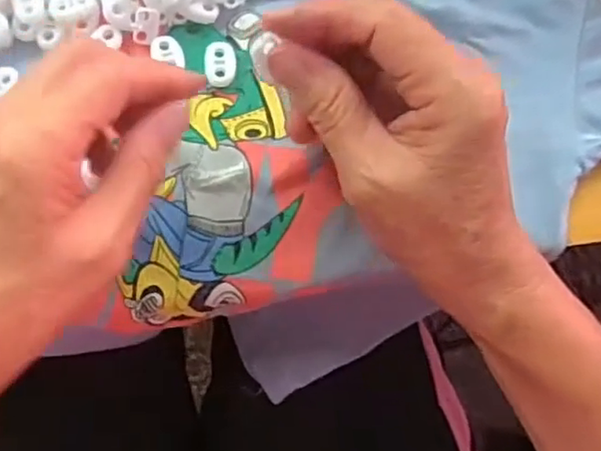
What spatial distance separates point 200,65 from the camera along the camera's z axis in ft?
0.971

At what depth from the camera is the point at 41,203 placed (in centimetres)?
18.7

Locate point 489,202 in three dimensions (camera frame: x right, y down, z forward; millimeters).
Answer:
(67, -10, 241)

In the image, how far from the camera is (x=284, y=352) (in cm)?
42.5

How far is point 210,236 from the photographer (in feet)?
0.935

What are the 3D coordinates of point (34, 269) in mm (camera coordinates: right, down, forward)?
(-87, 15, 190)

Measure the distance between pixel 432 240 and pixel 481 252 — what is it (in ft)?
0.057

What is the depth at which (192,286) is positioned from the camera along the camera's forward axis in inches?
11.11

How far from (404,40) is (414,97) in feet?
0.068

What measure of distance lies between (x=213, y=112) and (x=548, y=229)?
0.538 ft

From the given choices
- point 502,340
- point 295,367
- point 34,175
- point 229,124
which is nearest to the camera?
point 34,175

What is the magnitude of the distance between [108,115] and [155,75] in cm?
2.5

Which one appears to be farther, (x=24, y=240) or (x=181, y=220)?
(x=181, y=220)

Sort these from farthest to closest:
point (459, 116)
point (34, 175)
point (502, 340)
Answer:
point (502, 340)
point (459, 116)
point (34, 175)

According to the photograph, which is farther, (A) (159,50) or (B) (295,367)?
(B) (295,367)

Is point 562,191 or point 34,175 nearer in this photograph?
point 34,175

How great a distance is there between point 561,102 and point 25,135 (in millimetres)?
255

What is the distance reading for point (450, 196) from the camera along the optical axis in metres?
0.231

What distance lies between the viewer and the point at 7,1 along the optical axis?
27.0 cm

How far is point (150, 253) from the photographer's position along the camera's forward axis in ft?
0.918

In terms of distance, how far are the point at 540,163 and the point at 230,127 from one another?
144 mm

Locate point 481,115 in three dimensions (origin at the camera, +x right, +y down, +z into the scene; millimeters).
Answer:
(60, -39, 223)

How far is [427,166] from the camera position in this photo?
230mm
